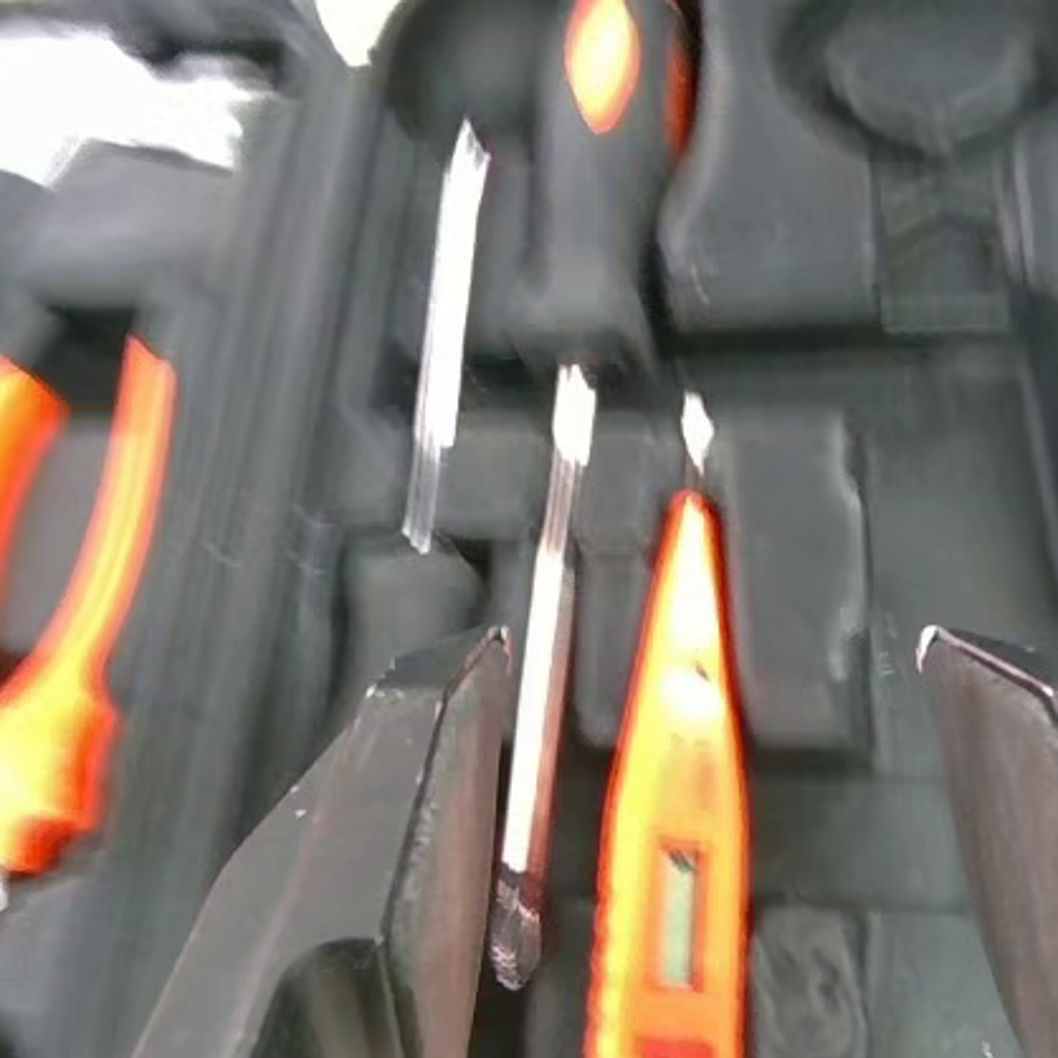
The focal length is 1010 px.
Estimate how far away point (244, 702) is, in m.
0.141
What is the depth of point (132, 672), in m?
0.146
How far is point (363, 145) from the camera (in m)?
0.181
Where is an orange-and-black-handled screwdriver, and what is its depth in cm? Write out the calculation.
Location: (674, 861)
Edge pixels: (604, 832), (748, 843)
Size in the image = sqrt((748 - 604)**2 + (843 - 832)**2) = 144 px
Actual size ~ 1.7 cm
Depth = focal length * actual size / size in the image = 1010 * 1.7 / 144 = 11.9 cm
